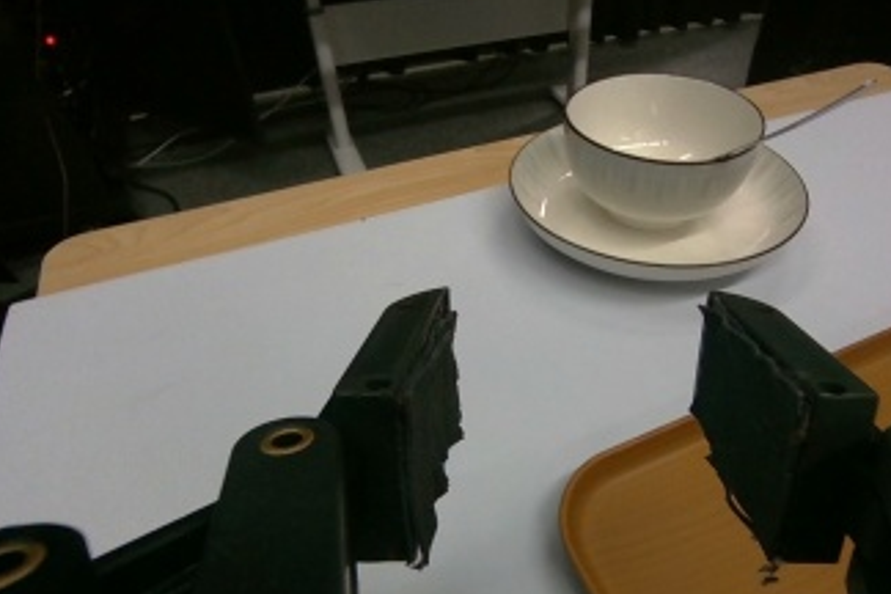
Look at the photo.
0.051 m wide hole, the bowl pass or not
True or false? false
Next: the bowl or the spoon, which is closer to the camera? the bowl
